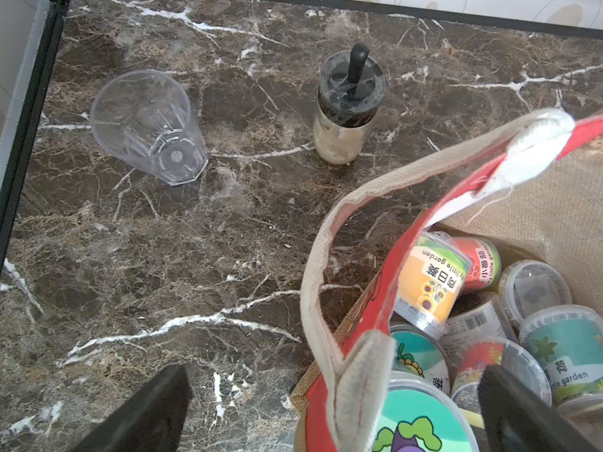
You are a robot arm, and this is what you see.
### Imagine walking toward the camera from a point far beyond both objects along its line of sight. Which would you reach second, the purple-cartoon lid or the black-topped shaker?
the purple-cartoon lid

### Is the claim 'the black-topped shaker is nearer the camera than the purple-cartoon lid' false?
yes

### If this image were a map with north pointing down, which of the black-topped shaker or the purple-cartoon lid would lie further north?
the purple-cartoon lid

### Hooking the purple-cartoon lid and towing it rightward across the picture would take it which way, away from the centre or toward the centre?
away from the centre

